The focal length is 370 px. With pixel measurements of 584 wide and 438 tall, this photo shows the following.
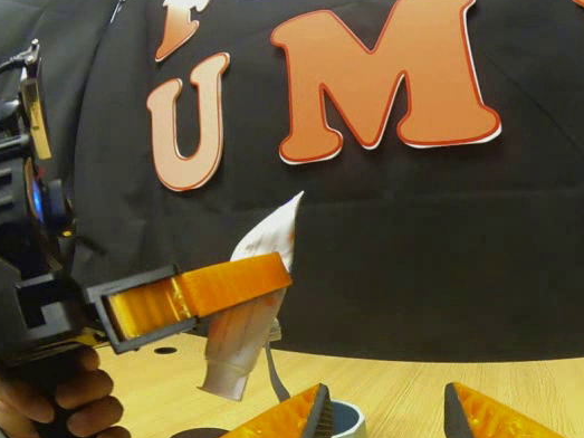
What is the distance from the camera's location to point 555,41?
34.7cm

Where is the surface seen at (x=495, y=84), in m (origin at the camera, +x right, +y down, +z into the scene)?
(0.271, -0.222, 0.411)

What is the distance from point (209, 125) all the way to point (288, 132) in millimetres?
210

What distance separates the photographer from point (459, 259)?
47.1 cm

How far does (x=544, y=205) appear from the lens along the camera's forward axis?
0.393 m

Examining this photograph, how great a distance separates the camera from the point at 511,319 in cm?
43.3

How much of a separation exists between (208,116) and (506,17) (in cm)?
60.1

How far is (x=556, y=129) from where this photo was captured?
37.0cm

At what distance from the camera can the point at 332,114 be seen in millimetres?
567

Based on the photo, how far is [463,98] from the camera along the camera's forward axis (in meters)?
0.436

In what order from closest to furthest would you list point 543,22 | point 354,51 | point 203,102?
point 543,22, point 354,51, point 203,102

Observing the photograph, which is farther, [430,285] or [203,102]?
[203,102]

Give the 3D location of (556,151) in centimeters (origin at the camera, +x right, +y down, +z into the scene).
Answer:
(34.4, -11.0, 37.4)

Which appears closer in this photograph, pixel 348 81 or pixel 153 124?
pixel 348 81

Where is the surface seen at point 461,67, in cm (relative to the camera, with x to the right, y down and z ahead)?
(22.9, -25.4, 43.1)

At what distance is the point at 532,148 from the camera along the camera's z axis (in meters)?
0.394

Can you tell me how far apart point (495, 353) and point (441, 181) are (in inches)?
12.51

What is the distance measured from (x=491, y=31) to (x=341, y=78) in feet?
0.835

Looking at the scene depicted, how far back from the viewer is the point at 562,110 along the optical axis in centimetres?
36.0

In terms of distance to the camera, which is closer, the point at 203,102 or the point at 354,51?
the point at 354,51

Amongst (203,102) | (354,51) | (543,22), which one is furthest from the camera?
(203,102)

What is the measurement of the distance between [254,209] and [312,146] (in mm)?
177

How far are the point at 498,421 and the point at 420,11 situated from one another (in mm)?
599
